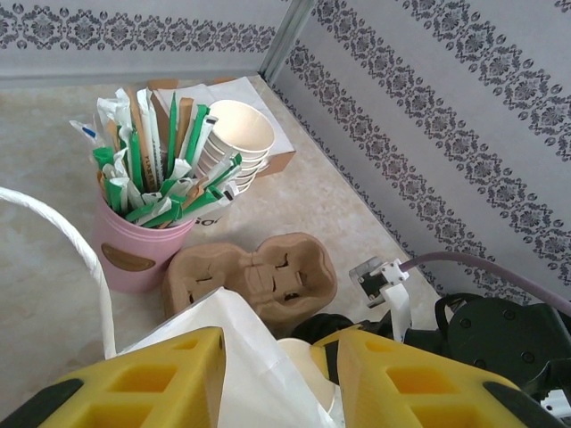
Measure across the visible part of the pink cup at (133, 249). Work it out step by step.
Real size ~ 8.4 cm
Endpoints: (93, 239), (170, 259)
Apparent size = sqrt((170 - 93)**2 + (259 - 239)**2) = 80 px
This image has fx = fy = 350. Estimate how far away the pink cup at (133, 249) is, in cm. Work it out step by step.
Distance from the camera = focal length * real size / apparent size = 350 * 8.4 / 80 = 36.8 cm
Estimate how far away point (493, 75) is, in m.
0.59
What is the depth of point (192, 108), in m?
0.37
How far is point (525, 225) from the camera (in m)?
0.63
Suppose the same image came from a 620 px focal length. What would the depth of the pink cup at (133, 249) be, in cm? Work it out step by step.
Distance from the camera = focal length * real size / apparent size = 620 * 8.4 / 80 = 65.1 cm
